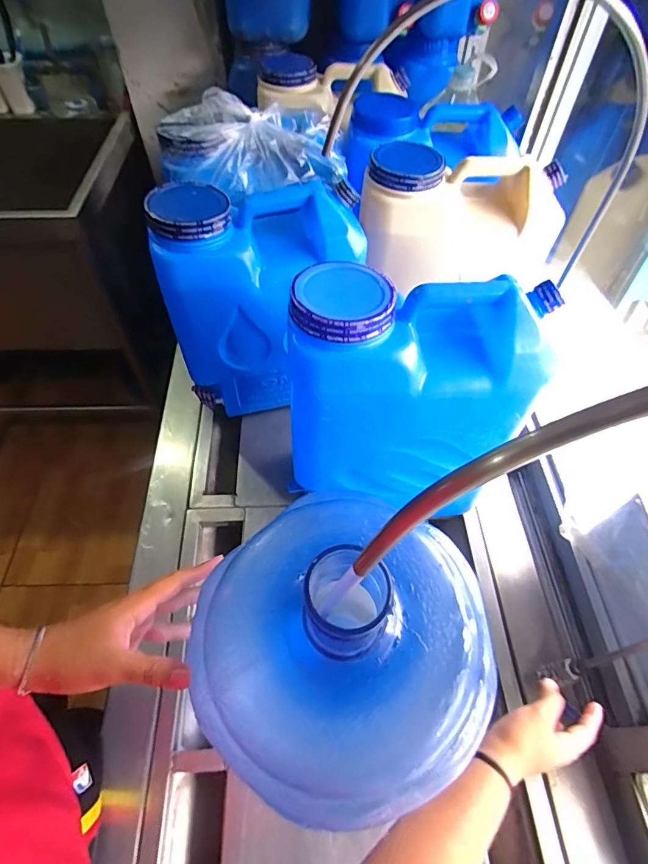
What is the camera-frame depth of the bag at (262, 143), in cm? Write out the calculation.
Edge pixels: (156, 128), (347, 177)
Real span across the line of sight ≈ 33.8 cm
Apparent span = √((347 - 156)² + (177 - 128)²) = 197 px
Focal length ≈ 450 px
Depth = focal length × real span / apparent span = 450 × 33.8 / 197 = 77.2 cm
